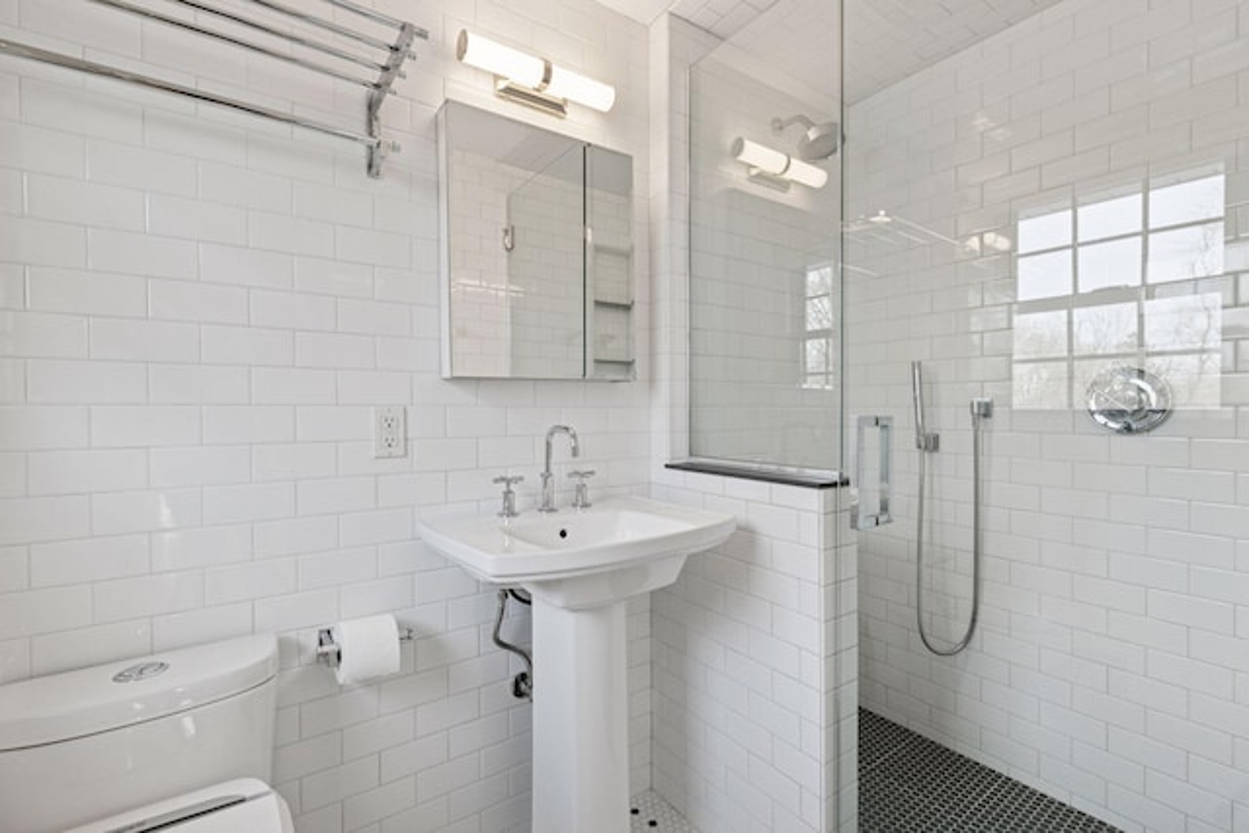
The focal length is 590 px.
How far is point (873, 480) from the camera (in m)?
1.555
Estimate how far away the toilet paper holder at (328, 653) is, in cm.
137.9
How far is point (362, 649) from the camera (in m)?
1.363
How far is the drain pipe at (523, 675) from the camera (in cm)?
165.2
